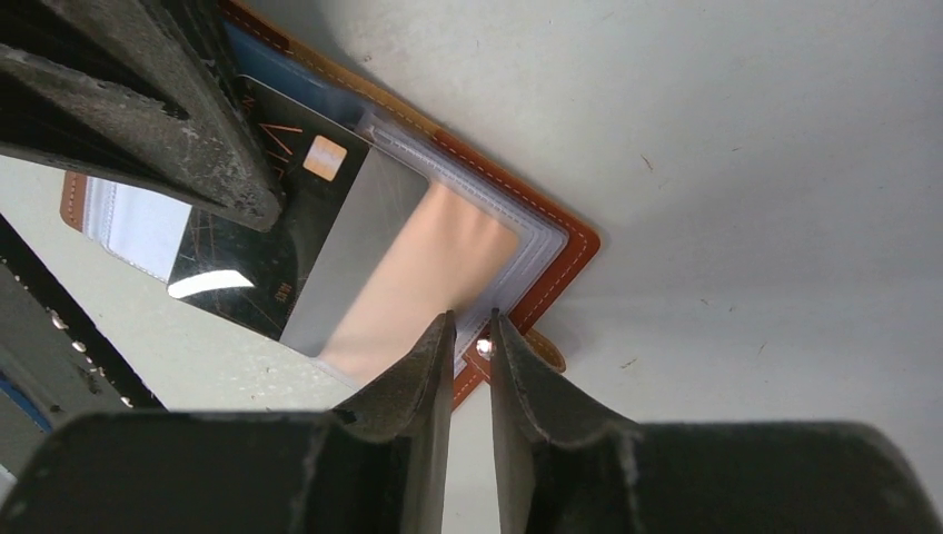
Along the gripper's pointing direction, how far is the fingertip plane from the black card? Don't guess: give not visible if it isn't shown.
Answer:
0.018 m from the fingertips.
